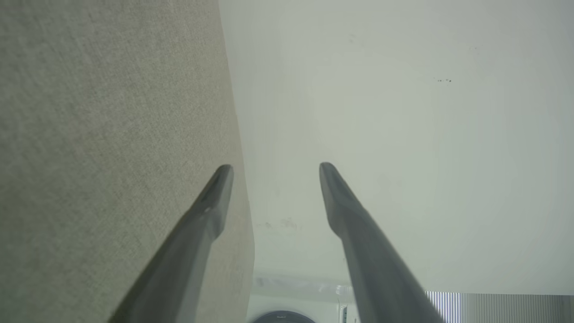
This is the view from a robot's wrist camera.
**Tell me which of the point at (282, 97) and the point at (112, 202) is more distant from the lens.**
The point at (282, 97), I'd say.

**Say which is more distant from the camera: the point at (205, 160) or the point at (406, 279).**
The point at (205, 160) is more distant.

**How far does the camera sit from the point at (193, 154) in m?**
0.230 m or so.

